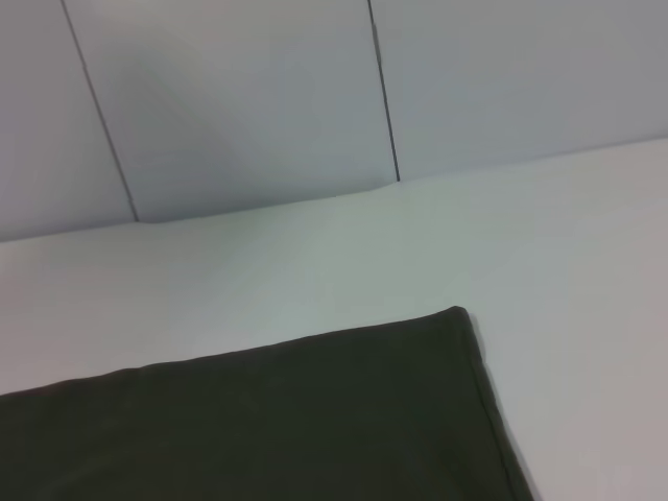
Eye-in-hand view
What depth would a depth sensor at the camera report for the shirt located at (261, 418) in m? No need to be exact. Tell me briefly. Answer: Its depth is about 0.43 meters.
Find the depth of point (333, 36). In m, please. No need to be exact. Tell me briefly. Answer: Somewhere near 0.78 meters.
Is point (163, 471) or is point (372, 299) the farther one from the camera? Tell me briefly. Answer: The farther one is point (372, 299).
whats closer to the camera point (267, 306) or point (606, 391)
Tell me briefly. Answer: Point (606, 391) is closest.
